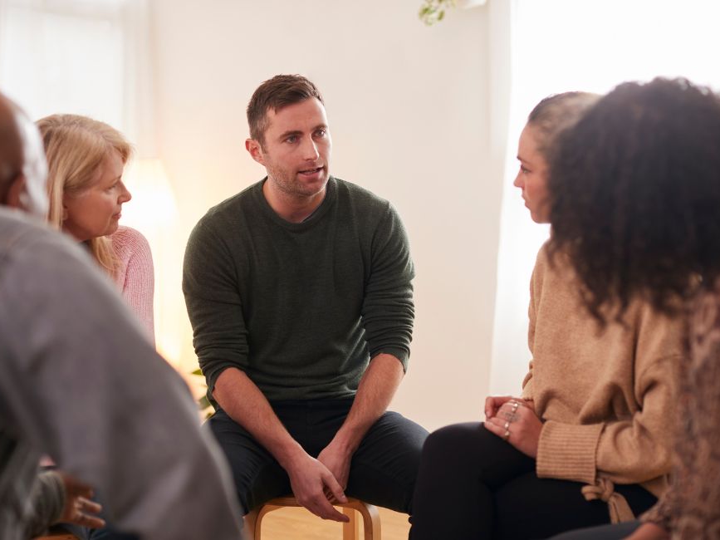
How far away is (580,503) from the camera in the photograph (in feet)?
5.49

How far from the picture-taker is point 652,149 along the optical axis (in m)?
1.15

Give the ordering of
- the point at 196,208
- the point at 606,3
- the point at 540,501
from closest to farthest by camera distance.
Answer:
the point at 540,501, the point at 606,3, the point at 196,208

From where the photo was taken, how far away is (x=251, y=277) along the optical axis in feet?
7.97

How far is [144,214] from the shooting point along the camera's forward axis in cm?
418

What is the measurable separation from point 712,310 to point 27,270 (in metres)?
0.77

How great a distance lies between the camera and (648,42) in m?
3.03

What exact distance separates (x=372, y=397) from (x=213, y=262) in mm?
556

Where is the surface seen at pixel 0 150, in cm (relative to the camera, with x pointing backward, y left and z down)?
(-91, 36, -12)

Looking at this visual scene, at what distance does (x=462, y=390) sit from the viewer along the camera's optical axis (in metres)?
3.66

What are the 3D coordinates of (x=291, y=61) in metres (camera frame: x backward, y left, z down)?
(-4.02, 0.31, -0.93)

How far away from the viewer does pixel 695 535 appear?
106 cm

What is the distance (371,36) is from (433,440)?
236 centimetres

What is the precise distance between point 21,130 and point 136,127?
351 centimetres

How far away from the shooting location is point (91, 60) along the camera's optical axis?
4144 millimetres

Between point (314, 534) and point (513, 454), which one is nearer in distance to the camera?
point (513, 454)

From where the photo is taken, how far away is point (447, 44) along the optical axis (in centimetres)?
359

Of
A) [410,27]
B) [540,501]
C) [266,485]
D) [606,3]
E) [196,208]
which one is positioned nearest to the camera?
[540,501]

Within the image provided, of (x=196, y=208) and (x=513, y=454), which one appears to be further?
(x=196, y=208)

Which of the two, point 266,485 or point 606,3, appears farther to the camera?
point 606,3

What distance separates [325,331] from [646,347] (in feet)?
3.35

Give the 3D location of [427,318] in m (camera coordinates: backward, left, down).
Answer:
(-3.74, -0.28, 0.20)

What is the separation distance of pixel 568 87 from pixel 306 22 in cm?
131
